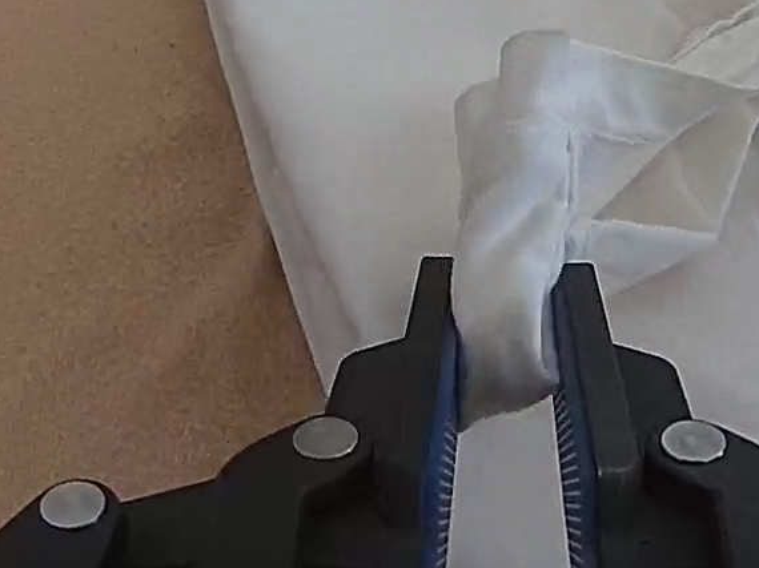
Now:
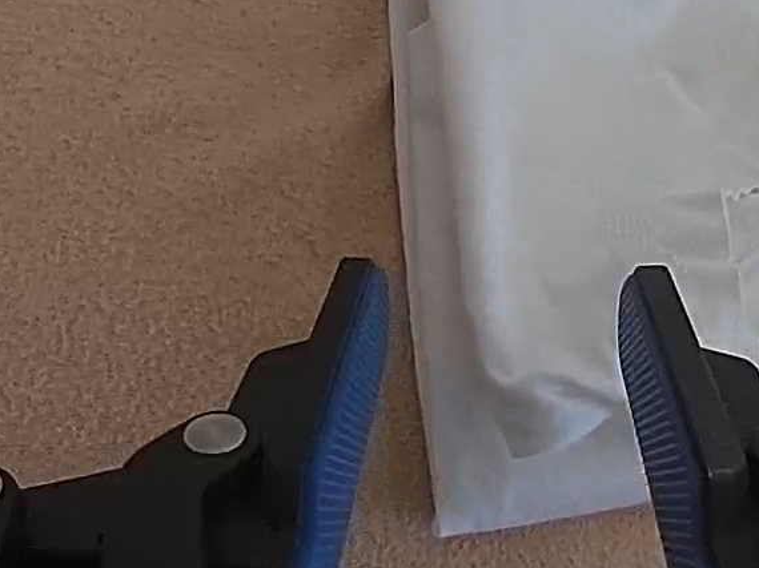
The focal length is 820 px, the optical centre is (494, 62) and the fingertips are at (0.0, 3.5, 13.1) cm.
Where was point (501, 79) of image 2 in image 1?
[363, 193]
